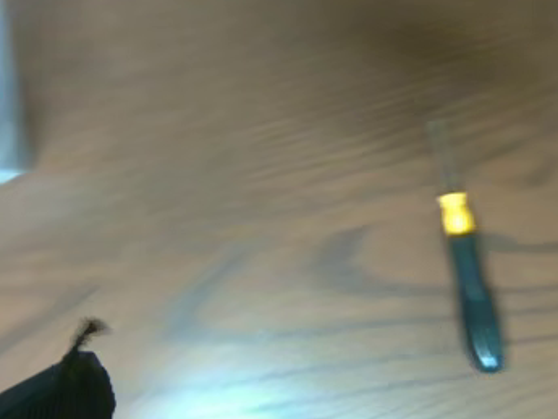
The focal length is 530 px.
measured depth of the spot at 371,13:
30.9 cm
viewer distance to the spot at 395,380:
29.1 cm
distance from camera to the spot at 304,63:
31.2 cm
camera-to-spot at 212,359 distance:
30.7 cm
the spot at 267,188 distance from the spot at 371,13:
12.2 cm
distance from the spot at 440,159 to the spot at 212,359:
17.4 cm
